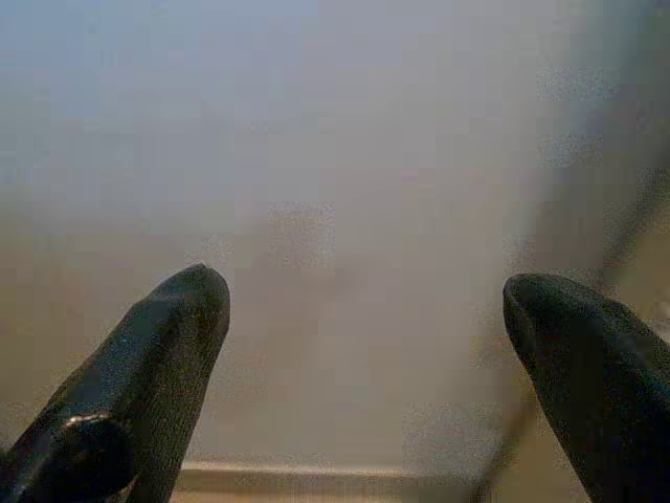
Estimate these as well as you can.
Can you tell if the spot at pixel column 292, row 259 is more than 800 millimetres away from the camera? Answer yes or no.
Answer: No.
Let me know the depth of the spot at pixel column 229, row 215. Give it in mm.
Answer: About 401 millimetres.
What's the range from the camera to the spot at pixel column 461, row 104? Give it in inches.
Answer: About 12.9 inches.
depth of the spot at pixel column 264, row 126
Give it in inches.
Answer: About 13.5 inches.
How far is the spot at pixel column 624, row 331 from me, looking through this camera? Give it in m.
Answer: About 0.069 metres.
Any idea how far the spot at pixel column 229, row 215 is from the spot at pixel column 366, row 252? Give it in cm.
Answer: About 13.8 centimetres.
